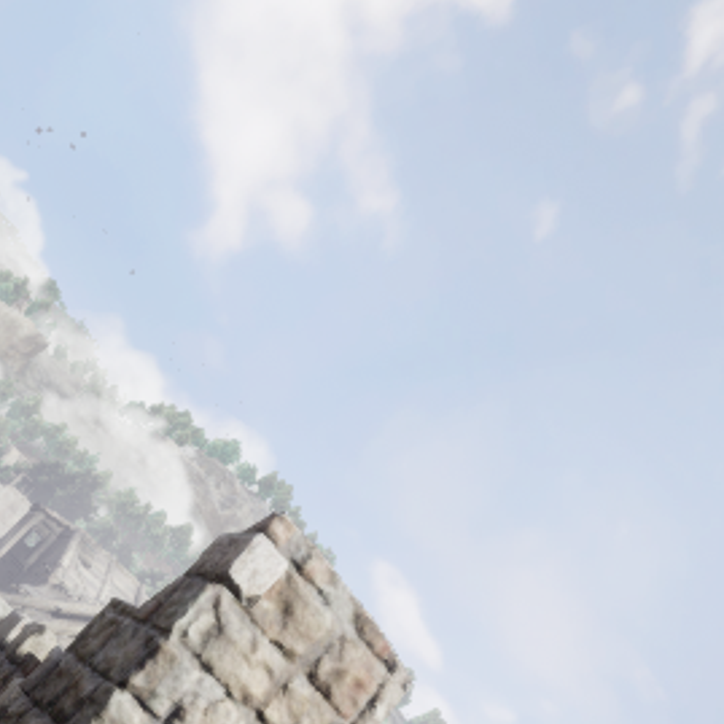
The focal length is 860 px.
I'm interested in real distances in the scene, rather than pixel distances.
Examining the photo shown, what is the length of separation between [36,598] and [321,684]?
28868 mm

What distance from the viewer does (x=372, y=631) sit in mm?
4651

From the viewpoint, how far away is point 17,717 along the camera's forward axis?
4547 millimetres

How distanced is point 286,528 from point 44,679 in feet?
6.03

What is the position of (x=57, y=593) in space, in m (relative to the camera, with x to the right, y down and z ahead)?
(-12.64, 9.66, 33.23)

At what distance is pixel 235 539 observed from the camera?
4.53 metres

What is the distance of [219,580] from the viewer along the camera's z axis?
4267 mm

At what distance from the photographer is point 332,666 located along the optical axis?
4.50m

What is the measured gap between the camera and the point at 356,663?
457 centimetres

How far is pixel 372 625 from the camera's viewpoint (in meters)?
4.66

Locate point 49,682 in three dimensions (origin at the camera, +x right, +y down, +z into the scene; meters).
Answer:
(-1.86, 1.91, 4.67)

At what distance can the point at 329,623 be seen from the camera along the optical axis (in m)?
4.53

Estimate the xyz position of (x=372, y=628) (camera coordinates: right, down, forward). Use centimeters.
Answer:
(5, 150, 465)

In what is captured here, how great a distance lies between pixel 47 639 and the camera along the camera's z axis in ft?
22.3
